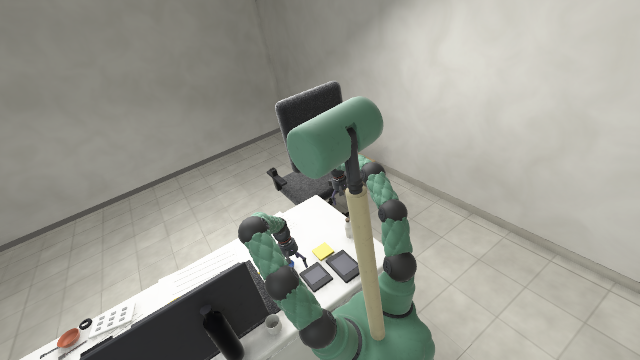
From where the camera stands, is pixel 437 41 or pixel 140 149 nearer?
pixel 437 41

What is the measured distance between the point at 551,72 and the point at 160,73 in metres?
4.517

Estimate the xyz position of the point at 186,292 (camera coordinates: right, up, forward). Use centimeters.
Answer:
(-76.6, -64.6, 168.7)

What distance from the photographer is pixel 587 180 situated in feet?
6.209

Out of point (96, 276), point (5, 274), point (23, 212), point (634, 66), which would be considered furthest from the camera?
point (23, 212)

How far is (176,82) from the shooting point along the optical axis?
4377mm

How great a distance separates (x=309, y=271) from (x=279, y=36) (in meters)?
3.886

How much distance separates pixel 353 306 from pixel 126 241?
11.107 feet

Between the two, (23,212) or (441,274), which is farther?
(23,212)

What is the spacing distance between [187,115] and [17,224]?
2.651m

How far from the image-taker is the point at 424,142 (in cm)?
292.3

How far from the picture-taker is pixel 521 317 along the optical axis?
1949 millimetres

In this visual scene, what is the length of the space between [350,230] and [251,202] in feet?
7.137

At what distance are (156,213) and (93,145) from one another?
1383 millimetres

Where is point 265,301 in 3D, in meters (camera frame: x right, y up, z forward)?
(-0.283, -0.632, 1.528)

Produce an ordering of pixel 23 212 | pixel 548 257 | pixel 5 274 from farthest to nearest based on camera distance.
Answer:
pixel 23 212, pixel 5 274, pixel 548 257

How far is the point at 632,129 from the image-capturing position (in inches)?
63.22

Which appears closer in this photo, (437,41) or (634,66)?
(634,66)

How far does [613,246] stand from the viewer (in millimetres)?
1937

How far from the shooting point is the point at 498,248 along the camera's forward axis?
95.57 inches

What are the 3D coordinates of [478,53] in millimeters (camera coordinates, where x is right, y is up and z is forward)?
(1136, 906, 2106)

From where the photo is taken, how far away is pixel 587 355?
1.708 m

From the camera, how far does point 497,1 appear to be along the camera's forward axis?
6.122 feet
